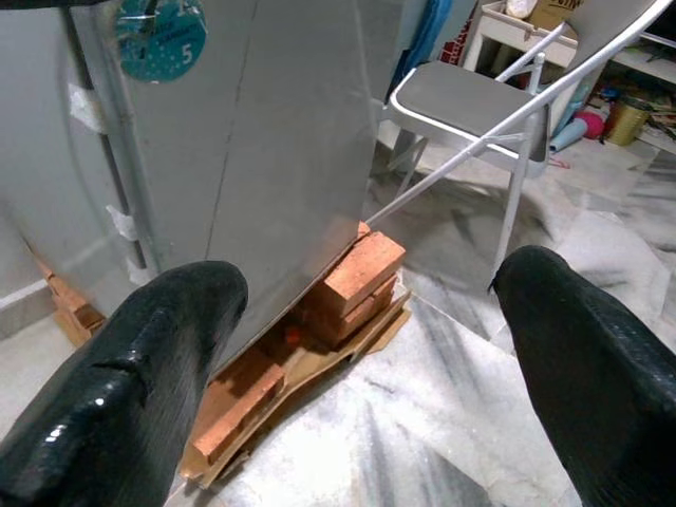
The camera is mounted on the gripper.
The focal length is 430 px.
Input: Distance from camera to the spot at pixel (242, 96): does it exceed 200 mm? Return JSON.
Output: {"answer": true}
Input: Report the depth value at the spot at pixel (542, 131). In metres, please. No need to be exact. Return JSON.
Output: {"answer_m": 0.97}
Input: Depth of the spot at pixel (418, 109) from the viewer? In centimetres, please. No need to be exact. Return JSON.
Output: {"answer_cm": 94}
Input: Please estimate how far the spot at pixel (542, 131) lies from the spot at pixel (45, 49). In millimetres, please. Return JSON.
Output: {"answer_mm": 945}
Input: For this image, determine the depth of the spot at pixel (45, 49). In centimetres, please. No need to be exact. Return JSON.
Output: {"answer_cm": 34}
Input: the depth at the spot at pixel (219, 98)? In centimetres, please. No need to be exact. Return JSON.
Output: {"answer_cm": 37}
